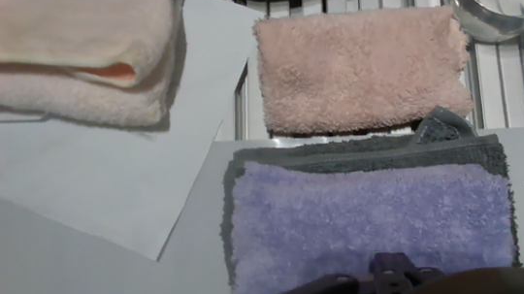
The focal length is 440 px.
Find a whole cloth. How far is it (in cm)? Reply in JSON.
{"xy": [315, 220], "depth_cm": 24.1}
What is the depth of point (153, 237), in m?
0.326
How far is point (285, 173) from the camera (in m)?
0.267
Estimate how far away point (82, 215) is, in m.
0.330
